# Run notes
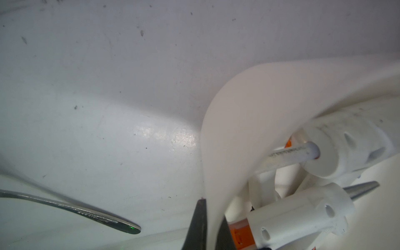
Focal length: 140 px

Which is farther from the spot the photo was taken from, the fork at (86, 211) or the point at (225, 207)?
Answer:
fork at (86, 211)
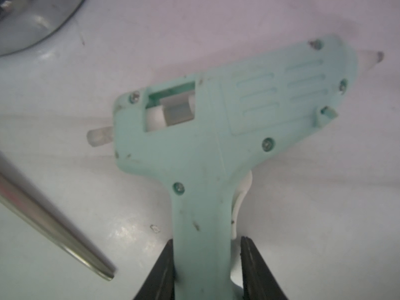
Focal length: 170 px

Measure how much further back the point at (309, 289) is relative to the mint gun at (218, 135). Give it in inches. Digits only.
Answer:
1.2
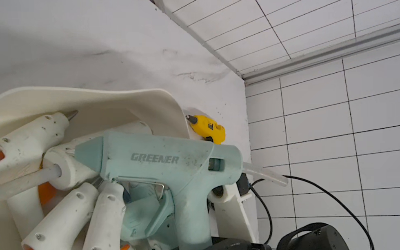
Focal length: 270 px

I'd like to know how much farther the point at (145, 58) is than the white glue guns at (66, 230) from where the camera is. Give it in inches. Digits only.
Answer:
9.9
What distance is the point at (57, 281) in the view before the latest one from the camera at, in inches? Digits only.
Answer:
4.1
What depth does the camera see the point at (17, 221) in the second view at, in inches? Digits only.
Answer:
3.8
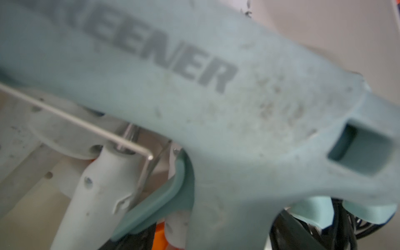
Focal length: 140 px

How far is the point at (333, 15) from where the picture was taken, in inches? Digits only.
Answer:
5.7
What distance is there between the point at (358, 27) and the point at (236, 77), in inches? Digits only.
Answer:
8.3
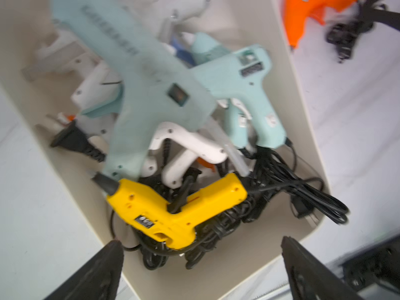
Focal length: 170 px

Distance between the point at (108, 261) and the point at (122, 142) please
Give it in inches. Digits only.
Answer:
3.4
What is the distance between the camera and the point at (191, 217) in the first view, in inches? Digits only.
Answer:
7.2
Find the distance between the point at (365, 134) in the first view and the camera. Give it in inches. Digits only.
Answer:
3.7
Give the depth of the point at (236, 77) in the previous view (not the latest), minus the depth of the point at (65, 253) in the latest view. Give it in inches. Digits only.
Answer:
-6.9
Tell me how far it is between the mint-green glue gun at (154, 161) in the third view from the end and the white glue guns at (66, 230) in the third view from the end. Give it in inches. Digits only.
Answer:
3.7
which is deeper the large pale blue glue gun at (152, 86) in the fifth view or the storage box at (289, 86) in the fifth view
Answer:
storage box
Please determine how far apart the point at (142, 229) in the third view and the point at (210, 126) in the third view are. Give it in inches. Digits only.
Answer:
12.8
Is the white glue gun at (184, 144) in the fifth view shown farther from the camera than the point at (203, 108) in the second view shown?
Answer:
Yes.
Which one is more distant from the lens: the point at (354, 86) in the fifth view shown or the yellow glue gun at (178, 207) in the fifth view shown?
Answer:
point at (354, 86) in the fifth view shown
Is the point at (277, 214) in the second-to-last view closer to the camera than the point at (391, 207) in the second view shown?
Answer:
Yes.
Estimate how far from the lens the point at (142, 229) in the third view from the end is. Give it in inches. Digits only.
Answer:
10.3
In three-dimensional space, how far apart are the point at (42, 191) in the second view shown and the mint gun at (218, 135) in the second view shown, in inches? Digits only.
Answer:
3.9
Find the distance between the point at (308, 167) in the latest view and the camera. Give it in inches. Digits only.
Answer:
8.6
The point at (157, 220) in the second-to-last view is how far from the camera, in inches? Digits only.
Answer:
2.8
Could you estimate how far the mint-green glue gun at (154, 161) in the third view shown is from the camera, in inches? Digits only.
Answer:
8.5
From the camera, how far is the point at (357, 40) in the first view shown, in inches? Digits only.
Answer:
4.6
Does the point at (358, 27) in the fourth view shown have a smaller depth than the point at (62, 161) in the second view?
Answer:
No.
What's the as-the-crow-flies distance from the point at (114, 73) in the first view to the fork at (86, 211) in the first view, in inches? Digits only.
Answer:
5.8
